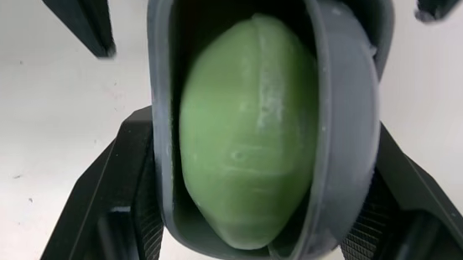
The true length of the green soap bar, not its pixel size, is 0.043 m.
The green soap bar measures 0.024 m across.
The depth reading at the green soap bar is 0.053 m.
